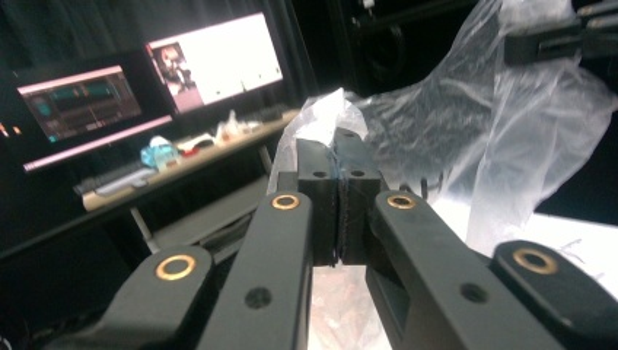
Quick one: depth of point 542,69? It's about 20.0cm away.
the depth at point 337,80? 149.7cm.
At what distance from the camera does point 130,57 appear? Roughly 142.5cm.
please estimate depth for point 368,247 8.8cm or so.
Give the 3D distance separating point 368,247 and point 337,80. Straight line: 148.9cm.
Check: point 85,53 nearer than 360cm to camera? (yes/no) Yes.
